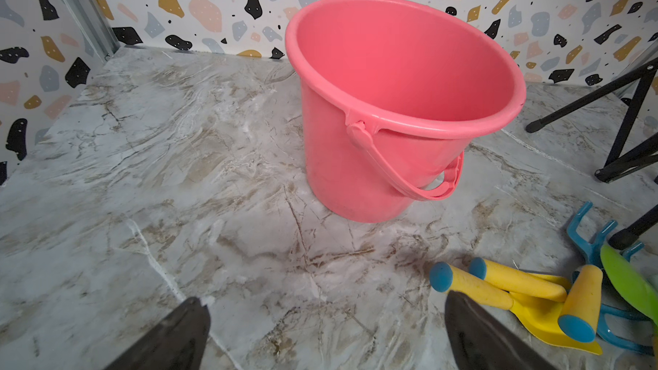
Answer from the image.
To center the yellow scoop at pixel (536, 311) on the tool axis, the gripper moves 22.8 cm right and 16.1 cm down.
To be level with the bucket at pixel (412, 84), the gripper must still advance 27.0 cm.
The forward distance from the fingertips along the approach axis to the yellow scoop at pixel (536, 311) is 10.9 cm.
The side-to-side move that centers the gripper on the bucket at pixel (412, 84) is 11.2 cm right.
